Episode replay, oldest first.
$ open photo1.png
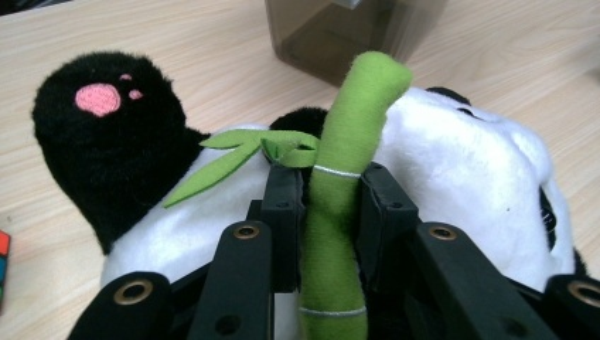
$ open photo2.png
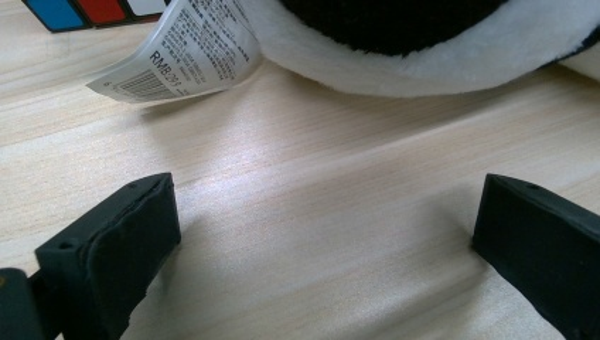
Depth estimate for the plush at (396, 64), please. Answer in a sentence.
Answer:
It's about 7.6 centimetres away.
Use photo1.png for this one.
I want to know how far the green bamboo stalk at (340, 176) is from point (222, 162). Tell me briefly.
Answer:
Straight line: 4.3 centimetres.
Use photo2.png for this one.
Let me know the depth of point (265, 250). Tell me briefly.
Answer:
About 10.1 centimetres from the camera.
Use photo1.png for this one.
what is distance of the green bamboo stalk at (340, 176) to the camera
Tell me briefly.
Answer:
Approximately 9.3 centimetres.
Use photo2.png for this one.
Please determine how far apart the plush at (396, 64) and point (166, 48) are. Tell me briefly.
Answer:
Approximately 6.8 centimetres.
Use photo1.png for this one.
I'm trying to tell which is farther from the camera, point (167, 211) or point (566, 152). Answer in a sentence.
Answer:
It would be point (566, 152).
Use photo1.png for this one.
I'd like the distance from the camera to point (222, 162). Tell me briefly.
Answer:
About 11.0 centimetres from the camera.
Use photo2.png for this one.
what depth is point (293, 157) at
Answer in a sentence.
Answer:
It's roughly 11.6 centimetres from the lens.
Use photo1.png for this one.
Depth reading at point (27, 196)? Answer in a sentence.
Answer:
Point (27, 196) sits about 22.5 centimetres away.
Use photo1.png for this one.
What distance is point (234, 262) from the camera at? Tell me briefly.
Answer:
6.1 centimetres.
